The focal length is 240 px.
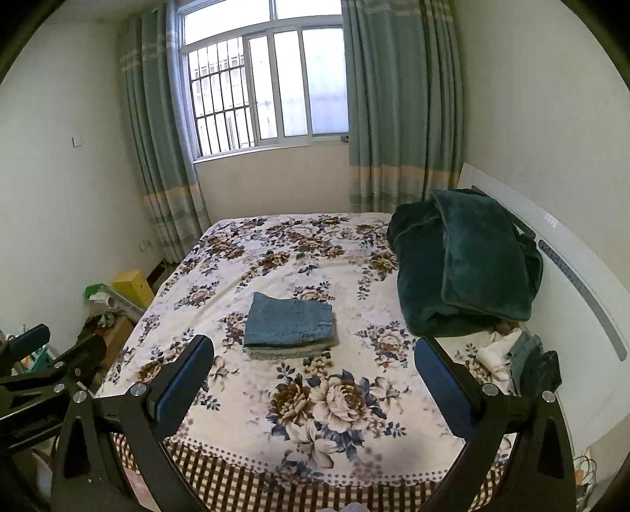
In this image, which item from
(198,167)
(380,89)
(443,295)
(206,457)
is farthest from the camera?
(198,167)

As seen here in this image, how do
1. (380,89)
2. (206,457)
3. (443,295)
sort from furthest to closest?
(380,89)
(443,295)
(206,457)

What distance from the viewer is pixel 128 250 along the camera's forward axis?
5.788 ft

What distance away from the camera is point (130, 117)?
138.4 cm

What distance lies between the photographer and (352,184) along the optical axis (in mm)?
1707

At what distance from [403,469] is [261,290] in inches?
35.94

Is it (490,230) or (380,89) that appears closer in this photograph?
(490,230)

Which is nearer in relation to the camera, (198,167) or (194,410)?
(194,410)

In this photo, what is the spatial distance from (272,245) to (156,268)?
61.69 inches

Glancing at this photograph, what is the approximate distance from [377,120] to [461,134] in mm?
654

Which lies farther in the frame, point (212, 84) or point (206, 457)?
point (212, 84)

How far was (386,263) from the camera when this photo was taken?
1177 mm

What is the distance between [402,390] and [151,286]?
2.34 meters

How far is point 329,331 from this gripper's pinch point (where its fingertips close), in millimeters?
665

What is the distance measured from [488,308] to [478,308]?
46 millimetres

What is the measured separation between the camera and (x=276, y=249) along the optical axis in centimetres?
135.2

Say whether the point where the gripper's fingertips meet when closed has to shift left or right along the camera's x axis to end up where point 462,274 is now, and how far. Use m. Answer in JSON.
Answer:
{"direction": "right", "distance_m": 0.507}

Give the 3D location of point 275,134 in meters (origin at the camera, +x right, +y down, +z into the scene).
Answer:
(-0.290, -1.112, 1.740)

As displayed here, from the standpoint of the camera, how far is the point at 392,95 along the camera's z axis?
1269mm

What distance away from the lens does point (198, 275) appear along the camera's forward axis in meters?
1.23

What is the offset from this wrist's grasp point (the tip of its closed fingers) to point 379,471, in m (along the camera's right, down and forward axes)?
(0.184, 0.502, 0.333)

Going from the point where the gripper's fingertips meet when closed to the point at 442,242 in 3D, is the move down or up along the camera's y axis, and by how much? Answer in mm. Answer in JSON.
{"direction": "up", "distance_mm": 148}

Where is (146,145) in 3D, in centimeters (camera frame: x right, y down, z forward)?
(-144.7, -110.0, 155.0)

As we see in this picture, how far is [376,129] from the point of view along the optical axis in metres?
1.41

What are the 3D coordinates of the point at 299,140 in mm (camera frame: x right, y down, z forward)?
(-92, -1008, 1680)

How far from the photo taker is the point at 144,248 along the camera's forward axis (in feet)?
6.45

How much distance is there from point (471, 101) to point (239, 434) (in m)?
2.22
